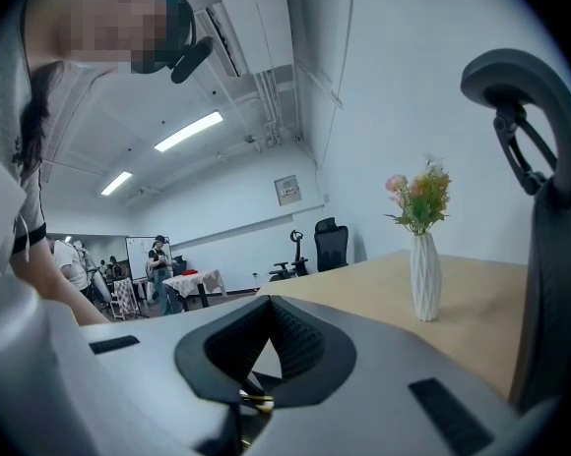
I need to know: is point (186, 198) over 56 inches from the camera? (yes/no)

yes

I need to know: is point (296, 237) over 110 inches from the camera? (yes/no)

no

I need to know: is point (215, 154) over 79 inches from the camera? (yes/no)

yes

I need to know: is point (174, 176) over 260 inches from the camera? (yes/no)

no

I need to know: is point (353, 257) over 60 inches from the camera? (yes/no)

yes

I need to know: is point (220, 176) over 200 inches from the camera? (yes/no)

no

